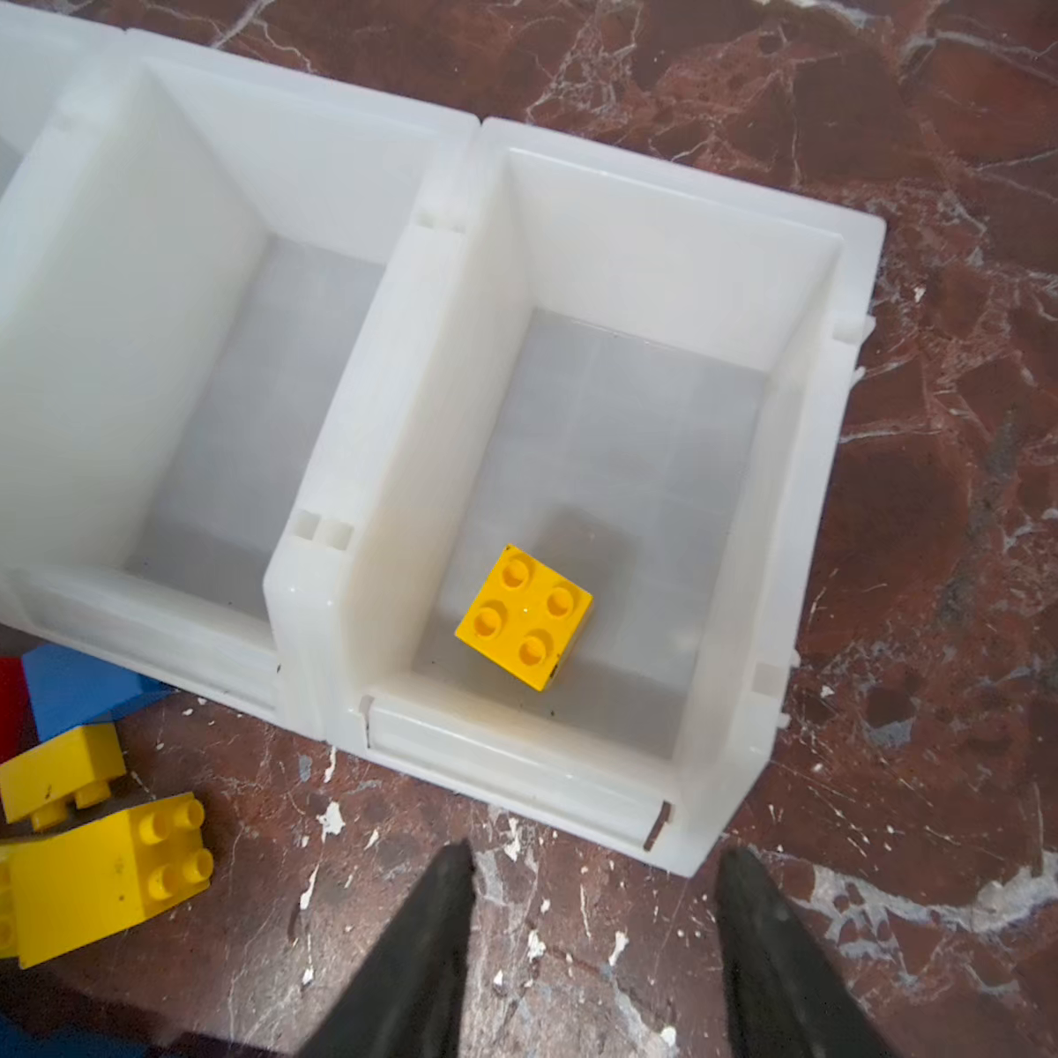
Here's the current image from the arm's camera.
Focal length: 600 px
the studs-up yellow brick at <523, 619> camera depth: 18.4 cm
range the studs-up yellow brick at <523, 619> to the blue brick at <82, 692>: 16.5 cm
the blue brick at <82, 692> depth: 21.3 cm
estimated width of the studs-up yellow brick at <523, 619>: 3.2 cm
